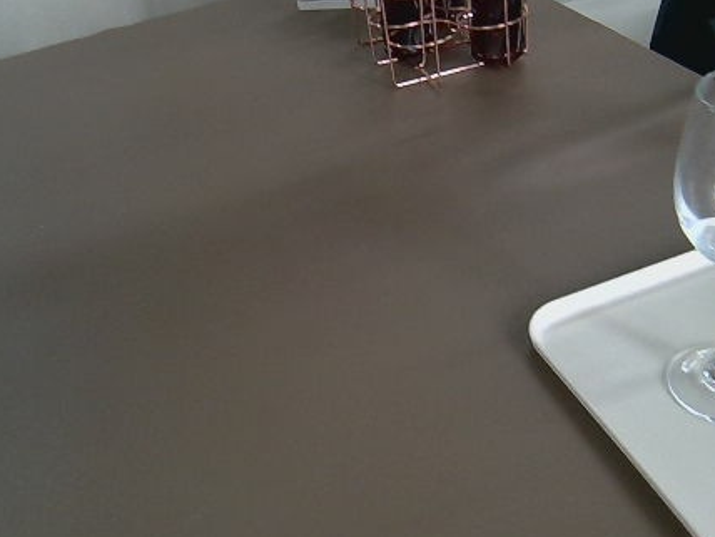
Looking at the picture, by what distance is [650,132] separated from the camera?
2.485ft

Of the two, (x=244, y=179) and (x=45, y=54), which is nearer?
(x=244, y=179)

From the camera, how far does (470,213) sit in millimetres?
700

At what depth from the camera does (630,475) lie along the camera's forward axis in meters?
0.450

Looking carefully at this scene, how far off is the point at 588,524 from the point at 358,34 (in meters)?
0.865

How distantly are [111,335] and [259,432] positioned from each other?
0.190 m

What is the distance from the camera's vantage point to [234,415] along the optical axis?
0.541 m

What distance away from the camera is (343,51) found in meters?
1.088

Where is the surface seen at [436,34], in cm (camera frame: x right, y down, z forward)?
(10.3, -30.4, 100.6)

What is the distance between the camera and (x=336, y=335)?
0.593m

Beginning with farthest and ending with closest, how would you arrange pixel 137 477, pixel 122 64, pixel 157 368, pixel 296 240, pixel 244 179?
pixel 122 64 > pixel 244 179 > pixel 296 240 > pixel 157 368 > pixel 137 477

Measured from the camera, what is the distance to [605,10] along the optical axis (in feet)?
4.293

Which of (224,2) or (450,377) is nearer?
(450,377)

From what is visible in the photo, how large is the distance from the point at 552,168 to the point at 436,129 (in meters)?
0.155

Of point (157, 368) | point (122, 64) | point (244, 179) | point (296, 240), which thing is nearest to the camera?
point (157, 368)

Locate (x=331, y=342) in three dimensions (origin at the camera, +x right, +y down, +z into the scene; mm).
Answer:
(-20, 56, 589)

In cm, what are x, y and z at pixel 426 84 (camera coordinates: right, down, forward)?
(8.5, -22.5, 94.6)

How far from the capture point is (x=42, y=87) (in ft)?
3.906

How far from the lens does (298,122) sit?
921mm

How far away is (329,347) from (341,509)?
0.484 ft

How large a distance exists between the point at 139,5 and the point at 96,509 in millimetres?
1693

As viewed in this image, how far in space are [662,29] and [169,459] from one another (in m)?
0.750

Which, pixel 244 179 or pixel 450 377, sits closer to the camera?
pixel 450 377
